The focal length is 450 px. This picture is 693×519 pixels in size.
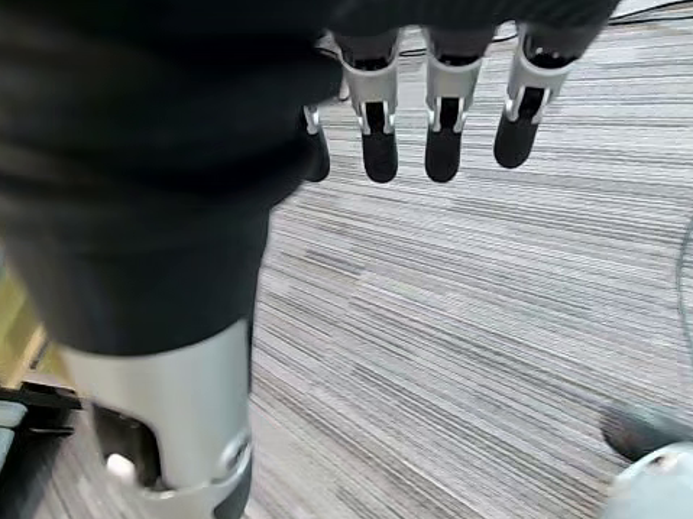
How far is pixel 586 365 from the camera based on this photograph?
1.923 ft

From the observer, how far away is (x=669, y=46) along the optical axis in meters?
0.708

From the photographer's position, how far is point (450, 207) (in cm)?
82.7

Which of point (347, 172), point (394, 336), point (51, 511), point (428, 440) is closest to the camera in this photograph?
point (428, 440)

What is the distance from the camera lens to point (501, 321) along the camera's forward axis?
26.79 inches

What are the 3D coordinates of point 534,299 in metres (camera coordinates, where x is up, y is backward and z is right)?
(-0.060, -0.664, 0.281)

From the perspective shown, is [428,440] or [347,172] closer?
[428,440]

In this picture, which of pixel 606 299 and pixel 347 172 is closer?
pixel 606 299

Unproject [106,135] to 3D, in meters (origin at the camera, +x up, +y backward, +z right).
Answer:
(0.012, -0.046, -0.024)

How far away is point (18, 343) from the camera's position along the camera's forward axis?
1.057 metres

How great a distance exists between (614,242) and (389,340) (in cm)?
37.8

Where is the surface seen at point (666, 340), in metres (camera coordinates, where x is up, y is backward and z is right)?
(-0.099, -0.545, 0.394)

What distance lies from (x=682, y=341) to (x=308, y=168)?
24.80 inches

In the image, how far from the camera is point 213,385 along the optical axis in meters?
0.062

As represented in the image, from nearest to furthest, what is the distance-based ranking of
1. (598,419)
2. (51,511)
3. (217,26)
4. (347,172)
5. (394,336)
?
1. (217,26)
2. (598,419)
3. (394,336)
4. (347,172)
5. (51,511)

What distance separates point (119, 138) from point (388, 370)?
753 mm

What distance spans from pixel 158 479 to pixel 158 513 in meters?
0.023

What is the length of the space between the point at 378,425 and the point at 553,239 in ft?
1.330

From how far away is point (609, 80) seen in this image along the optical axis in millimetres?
746

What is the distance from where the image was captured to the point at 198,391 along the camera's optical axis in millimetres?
60

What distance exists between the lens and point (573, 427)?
0.566 m

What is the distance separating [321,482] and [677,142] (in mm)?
757
